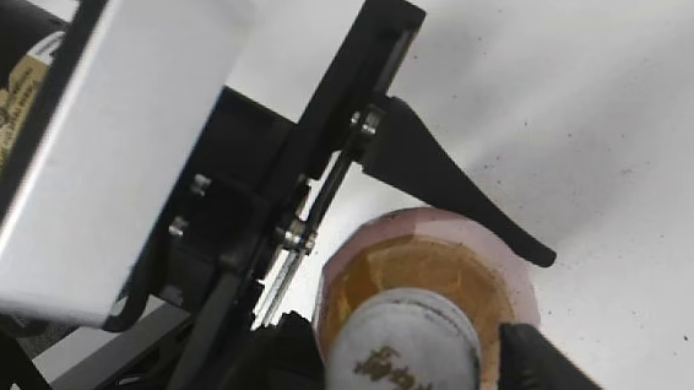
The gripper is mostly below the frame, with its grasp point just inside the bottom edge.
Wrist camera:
### What is the vertical displacement of the bottle @ (417, 294) from the gripper axis in the tool frame in inches?
0.6 up

### Where is the grey-white cap @ (404, 367) vertically relative to where my hand is pointing, in the wrist camera image in inches?
0.3 up

